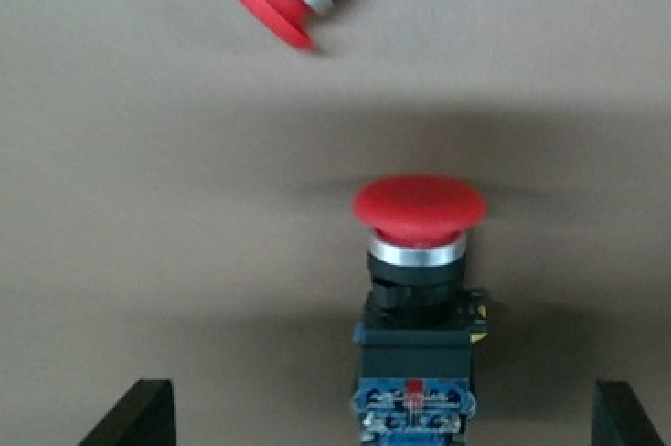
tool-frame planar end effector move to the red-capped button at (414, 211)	Right by 0.6 cm, up by 3.6 cm.
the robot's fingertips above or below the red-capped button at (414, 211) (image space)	Below.
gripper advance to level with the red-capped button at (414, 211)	3.6 cm.
